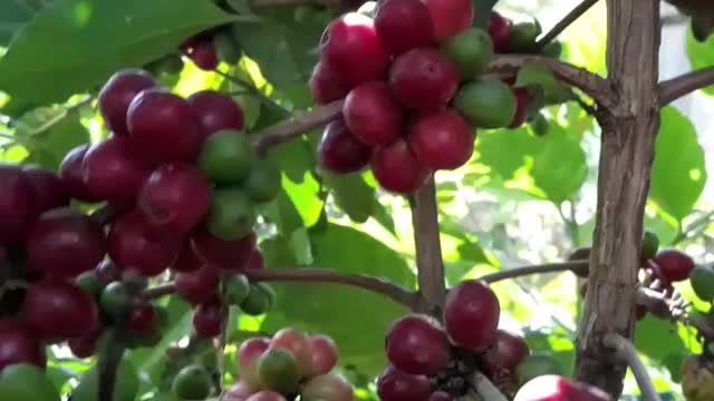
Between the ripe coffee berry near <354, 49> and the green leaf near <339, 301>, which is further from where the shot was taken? green leaf
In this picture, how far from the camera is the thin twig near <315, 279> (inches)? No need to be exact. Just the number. 17
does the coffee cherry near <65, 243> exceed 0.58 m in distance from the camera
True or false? False
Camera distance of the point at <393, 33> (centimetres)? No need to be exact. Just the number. 35
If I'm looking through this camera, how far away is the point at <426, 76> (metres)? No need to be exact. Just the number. 0.35
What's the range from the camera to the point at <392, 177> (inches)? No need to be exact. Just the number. 14
